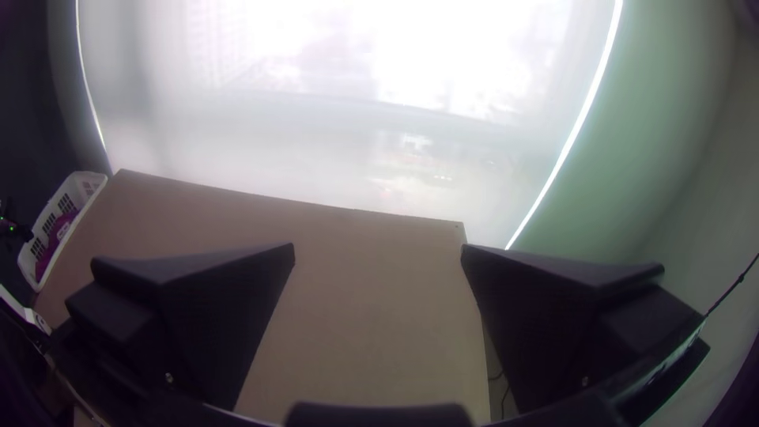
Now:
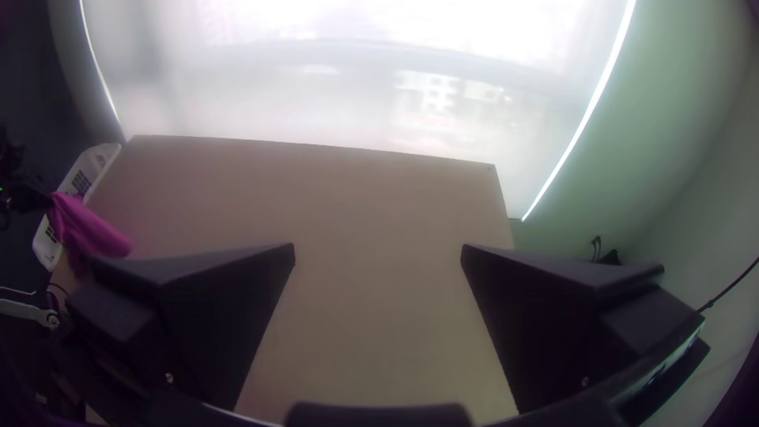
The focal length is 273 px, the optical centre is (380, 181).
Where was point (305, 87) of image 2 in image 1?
[287, 140]
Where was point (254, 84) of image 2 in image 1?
[239, 132]
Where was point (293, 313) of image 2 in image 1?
[277, 357]
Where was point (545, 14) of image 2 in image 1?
[520, 74]
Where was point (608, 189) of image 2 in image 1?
[579, 231]
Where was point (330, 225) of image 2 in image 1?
[310, 278]
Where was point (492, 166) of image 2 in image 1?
[461, 224]
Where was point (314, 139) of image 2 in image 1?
[294, 189]
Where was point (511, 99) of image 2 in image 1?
[482, 155]
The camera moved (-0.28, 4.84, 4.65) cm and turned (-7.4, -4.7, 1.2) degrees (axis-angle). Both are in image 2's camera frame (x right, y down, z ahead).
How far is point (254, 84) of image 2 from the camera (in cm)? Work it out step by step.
Same point in image 1: (239, 132)
Lens distortion: too large to triangulate
Depth: about 69.3 cm
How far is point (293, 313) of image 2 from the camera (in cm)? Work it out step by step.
Same point in image 1: (277, 357)
Lens distortion: too large to triangulate
Depth: about 38.8 cm
